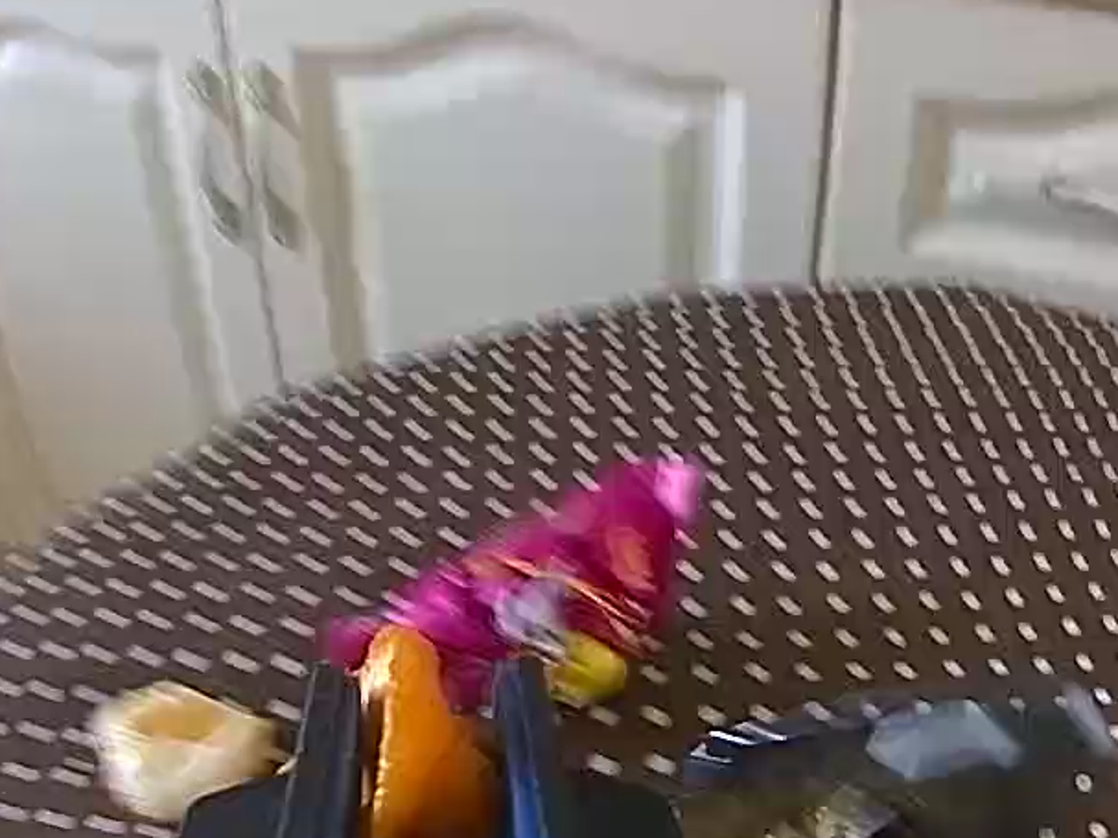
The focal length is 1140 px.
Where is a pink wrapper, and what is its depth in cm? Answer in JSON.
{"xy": [577, 582], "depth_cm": 23.1}
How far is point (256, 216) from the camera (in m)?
0.842
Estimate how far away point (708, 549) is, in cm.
28.3
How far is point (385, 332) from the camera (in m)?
0.859
